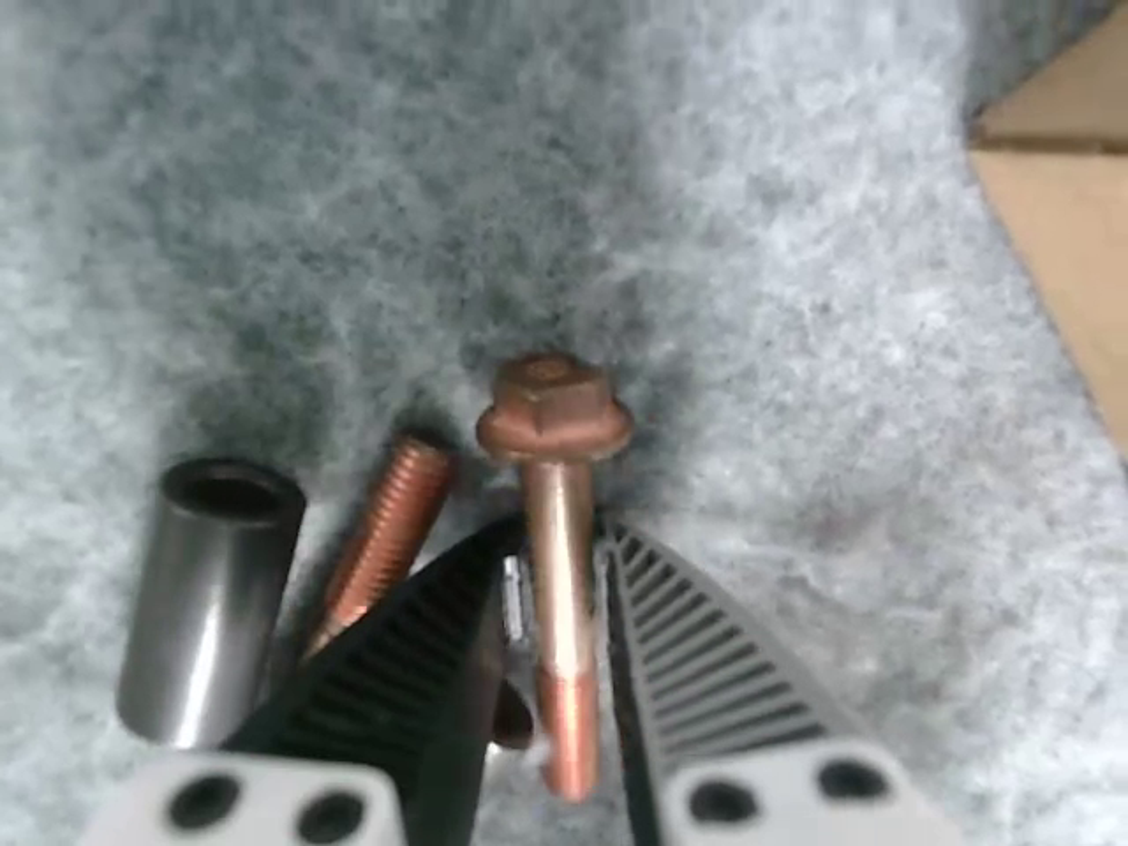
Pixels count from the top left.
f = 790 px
the dark sleeve seen at column 208, row 594 length estimate - 4 centimetres.
